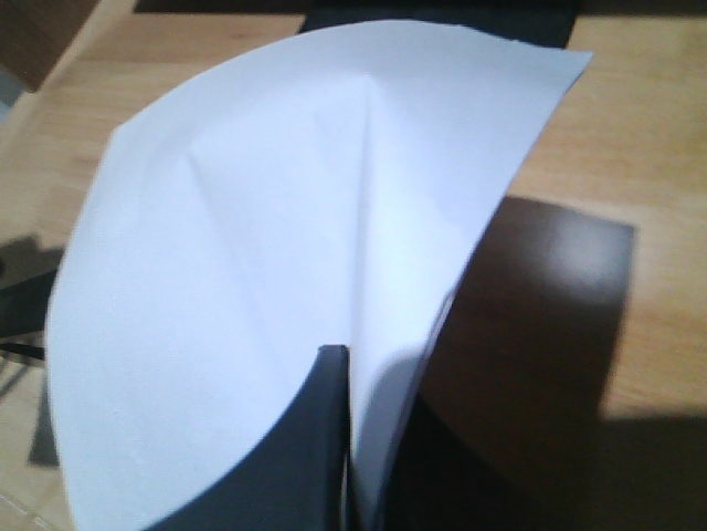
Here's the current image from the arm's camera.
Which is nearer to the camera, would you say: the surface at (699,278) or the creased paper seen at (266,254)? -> The creased paper seen at (266,254).
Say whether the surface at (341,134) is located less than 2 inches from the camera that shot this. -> No.
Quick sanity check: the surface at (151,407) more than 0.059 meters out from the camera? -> Yes.
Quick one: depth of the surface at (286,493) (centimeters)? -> 6.6 centimeters.
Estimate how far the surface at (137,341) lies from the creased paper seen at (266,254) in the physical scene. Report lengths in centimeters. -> 4.3 centimeters.
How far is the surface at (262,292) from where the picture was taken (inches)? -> 5.1 inches.
